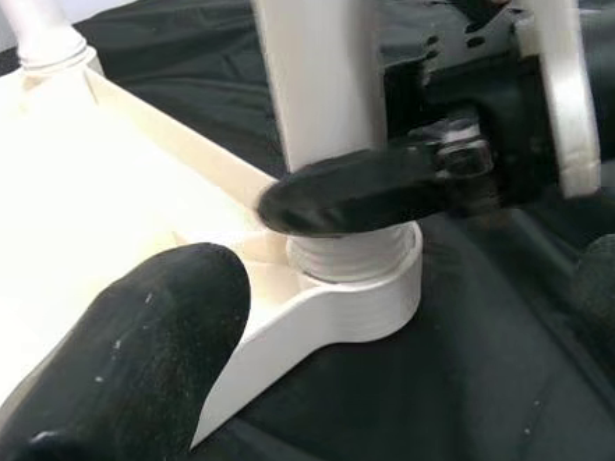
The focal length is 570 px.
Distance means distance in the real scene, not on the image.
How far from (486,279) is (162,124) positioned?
191mm

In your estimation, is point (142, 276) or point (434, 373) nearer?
point (142, 276)

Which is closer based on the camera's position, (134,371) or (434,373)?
(134,371)

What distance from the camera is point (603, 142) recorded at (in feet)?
0.479

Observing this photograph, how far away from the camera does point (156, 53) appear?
17.64 inches

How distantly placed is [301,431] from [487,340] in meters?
0.074

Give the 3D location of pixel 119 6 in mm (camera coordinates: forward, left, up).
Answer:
(528, 170, 204)

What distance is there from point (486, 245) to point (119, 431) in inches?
7.88

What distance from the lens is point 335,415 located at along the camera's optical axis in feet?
0.629

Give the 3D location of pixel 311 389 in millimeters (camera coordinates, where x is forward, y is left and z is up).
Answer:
(201, -2, -56)

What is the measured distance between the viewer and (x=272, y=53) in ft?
0.533

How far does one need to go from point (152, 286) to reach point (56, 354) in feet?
0.048

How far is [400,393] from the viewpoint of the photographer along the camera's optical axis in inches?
7.61

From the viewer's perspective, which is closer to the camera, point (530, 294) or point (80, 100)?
point (530, 294)

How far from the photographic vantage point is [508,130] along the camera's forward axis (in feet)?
0.476

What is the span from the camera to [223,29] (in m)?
0.464

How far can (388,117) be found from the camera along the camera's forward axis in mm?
180
